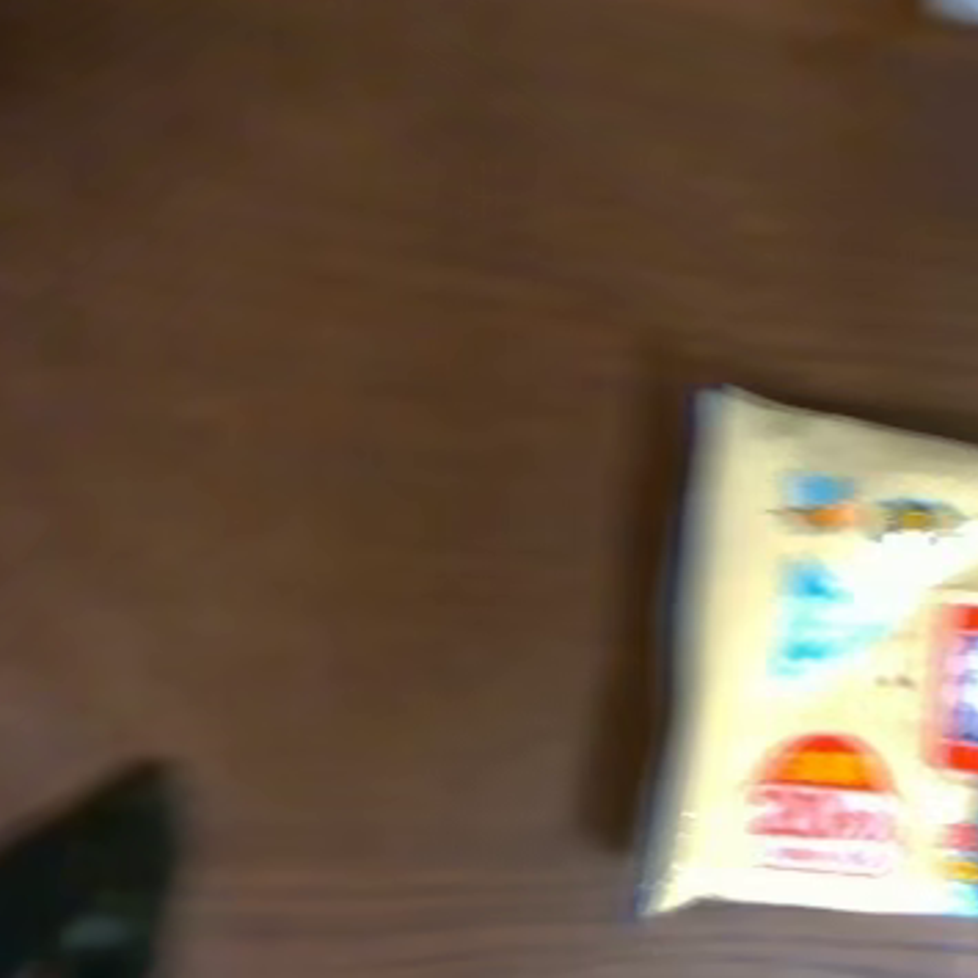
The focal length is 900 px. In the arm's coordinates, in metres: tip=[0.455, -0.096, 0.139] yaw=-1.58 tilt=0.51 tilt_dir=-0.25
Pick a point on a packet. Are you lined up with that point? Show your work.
Packet: pixel (960, 604)
Where the gripper would land: (514, 627)
Gap right in the image ~ 0.111 m
Gap up in the image ~ 0.009 m
Image right, in the arm's axes = (cos(yaw), sin(yaw)) = (cos(-1.58), sin(-1.58)) = (-0.009, -1.000)
Image up, in the arm's axes = (-sin(yaw), cos(yaw)) = (1.000, -0.009)
Move = gap right * image right + gap up * image up = 0.111 * (-0.009, -1.000) + 0.009 * (1.000, -0.009) = (0.008, -0.111) m
New position = tip + move = (0.455, -0.096) + (0.008, -0.111) = (0.463, -0.207) m
Length of the move = sqrt(0.008**2 + (-0.111)**2) = 0.111 m
Lined up (within 0.02 m)? 0.111 >= 0.02, so no
